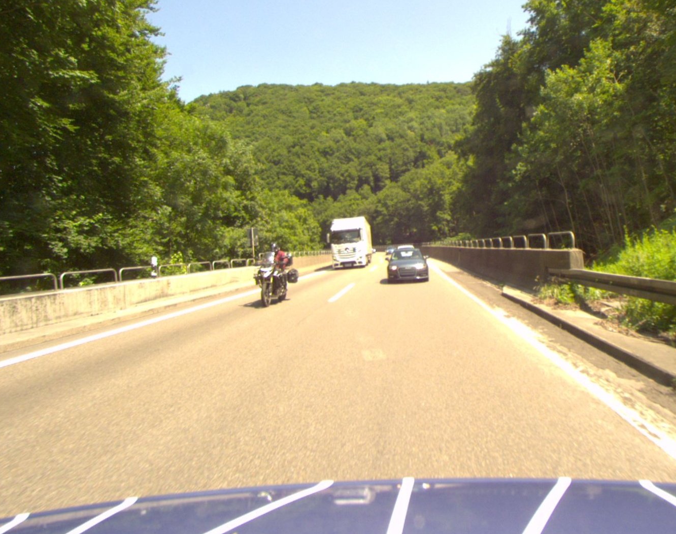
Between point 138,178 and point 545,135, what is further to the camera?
point 545,135

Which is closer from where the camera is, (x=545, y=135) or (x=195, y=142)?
(x=195, y=142)

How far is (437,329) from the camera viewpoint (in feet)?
27.8

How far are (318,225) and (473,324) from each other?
67.1 metres

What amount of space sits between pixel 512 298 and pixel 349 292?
715 cm

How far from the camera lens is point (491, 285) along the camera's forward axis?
15.6m

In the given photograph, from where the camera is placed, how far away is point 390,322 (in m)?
9.85

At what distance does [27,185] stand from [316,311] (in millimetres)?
11003

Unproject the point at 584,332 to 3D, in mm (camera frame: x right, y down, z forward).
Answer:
(3745, 999, 6518)

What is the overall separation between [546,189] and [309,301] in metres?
43.4

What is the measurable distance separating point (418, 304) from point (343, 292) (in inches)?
218

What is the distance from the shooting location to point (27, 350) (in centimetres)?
955

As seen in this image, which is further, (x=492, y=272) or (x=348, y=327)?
(x=492, y=272)

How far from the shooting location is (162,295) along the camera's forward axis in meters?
15.5

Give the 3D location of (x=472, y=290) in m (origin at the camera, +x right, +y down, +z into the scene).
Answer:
(4.41, 0.77, 14.41)

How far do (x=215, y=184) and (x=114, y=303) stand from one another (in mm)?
16285

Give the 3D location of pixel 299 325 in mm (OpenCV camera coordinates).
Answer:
(-752, 1260, 10361)

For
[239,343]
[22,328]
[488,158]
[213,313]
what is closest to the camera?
[239,343]

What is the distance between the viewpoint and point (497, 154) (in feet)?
193

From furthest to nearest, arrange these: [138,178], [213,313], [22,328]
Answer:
1. [138,178]
2. [213,313]
3. [22,328]

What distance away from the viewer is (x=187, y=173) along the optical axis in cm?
2602

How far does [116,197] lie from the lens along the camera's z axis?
71.2ft

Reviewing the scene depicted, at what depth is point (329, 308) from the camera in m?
12.8
